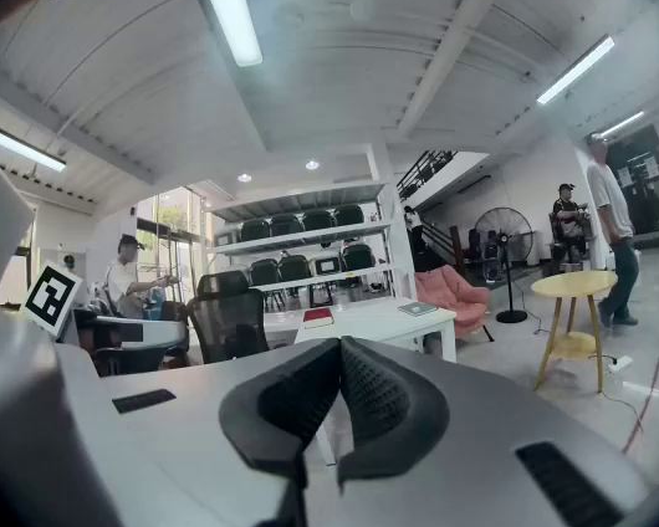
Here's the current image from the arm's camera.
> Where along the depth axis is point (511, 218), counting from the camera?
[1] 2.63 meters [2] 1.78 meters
[2] 1.78 meters
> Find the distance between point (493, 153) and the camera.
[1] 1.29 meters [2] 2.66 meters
[2] 2.66 meters
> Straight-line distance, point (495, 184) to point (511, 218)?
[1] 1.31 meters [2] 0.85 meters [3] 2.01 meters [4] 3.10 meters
[4] 3.10 meters
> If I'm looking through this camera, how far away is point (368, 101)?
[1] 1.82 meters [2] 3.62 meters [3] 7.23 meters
[1] 1.82 meters
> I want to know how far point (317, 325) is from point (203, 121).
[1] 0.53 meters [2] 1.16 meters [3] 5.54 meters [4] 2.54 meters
[4] 2.54 meters
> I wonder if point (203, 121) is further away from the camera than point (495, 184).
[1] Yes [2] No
[2] No
